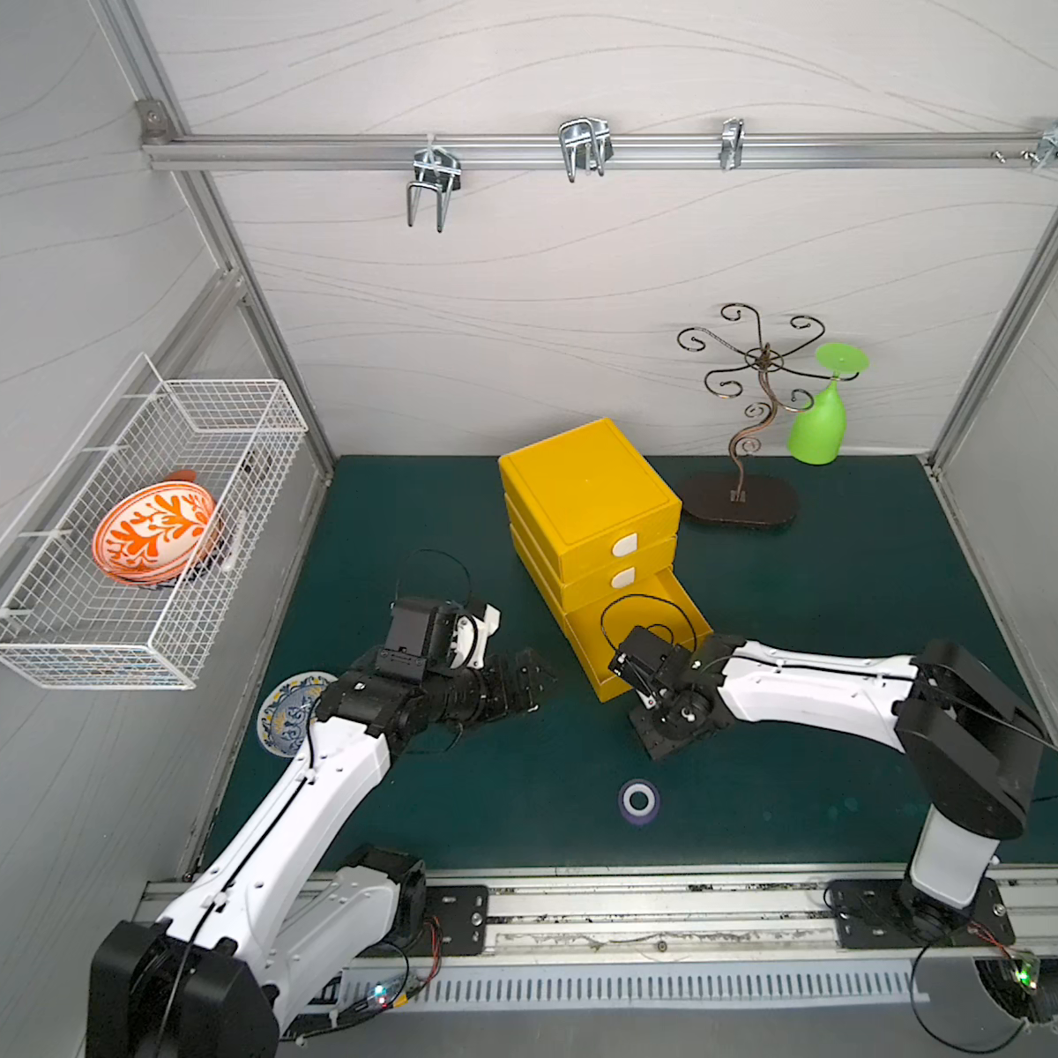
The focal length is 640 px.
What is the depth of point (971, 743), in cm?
47.1
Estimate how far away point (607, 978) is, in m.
0.720
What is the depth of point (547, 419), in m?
1.171
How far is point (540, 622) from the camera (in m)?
1.021
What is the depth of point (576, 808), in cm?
83.4
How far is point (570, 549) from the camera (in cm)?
83.0
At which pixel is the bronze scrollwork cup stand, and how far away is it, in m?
(733, 499), 1.158 m
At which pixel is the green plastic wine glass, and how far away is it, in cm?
(815, 434), 97.6 cm
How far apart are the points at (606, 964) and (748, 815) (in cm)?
24.2
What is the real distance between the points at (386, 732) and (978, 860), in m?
0.520
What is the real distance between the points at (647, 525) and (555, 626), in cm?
24.8
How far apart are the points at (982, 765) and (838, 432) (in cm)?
61.0
